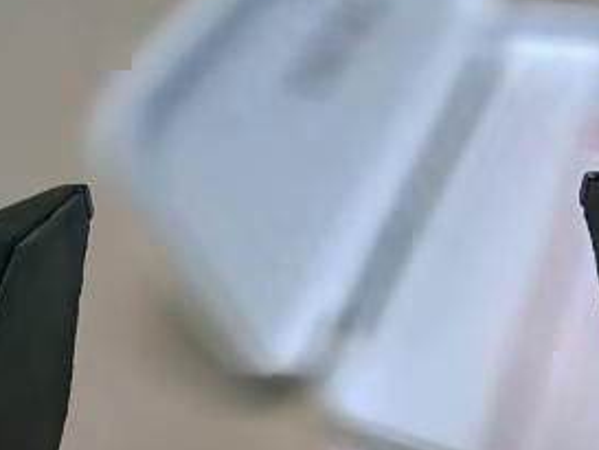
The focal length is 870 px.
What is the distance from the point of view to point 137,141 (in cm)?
18.1

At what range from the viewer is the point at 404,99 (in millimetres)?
283

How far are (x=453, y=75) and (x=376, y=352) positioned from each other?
0.386 ft

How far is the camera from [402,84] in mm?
282

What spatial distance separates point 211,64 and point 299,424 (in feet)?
0.31

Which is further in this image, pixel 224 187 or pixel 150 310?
pixel 150 310

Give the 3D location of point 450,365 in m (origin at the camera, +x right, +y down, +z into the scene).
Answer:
(0.040, 0.036, 0.231)

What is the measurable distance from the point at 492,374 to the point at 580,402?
23mm

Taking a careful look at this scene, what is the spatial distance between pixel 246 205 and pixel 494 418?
81mm

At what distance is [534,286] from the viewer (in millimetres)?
246

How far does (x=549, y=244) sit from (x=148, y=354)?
4.72 inches

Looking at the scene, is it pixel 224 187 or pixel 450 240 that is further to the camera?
pixel 450 240

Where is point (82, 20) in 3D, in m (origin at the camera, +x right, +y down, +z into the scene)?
(-0.100, -0.094, 0.393)

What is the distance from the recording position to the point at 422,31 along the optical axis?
294 mm

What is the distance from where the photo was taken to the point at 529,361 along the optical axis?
22.8 centimetres

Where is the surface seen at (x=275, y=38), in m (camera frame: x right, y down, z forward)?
(-0.006, -0.049, 0.228)

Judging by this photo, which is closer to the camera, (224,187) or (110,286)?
(224,187)

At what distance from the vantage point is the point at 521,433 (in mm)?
214

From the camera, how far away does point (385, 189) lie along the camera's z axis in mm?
270

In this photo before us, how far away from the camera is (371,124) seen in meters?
0.27

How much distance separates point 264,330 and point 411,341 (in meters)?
0.04
